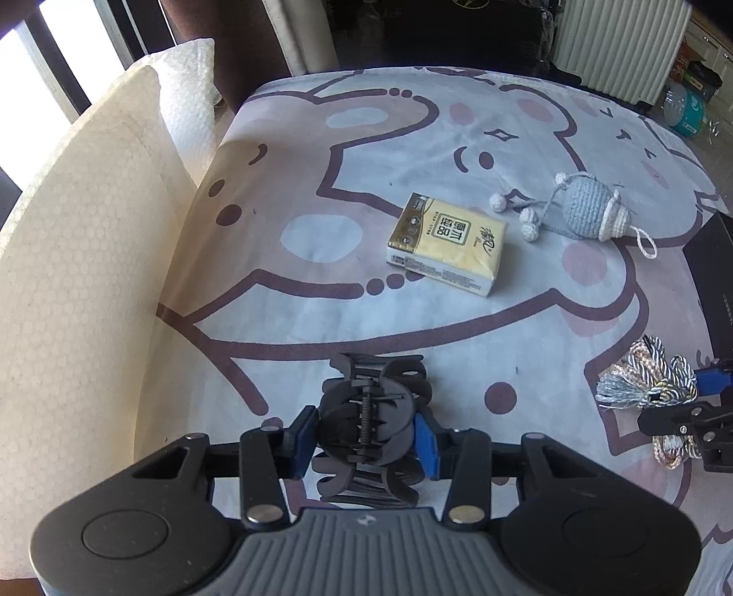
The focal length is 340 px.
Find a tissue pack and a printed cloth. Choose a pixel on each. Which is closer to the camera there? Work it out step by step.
Tissue pack: at (446, 243), depth: about 21.0 cm
Printed cloth: at (320, 220), depth: about 25.9 cm
Depths: 21.0 < 25.9
Closer: tissue pack
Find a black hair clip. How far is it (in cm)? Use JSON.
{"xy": [369, 424], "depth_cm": 14.5}
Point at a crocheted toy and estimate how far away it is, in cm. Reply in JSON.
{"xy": [591, 213], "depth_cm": 20.7}
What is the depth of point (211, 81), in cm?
24.1
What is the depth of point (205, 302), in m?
0.245
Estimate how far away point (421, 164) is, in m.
0.275
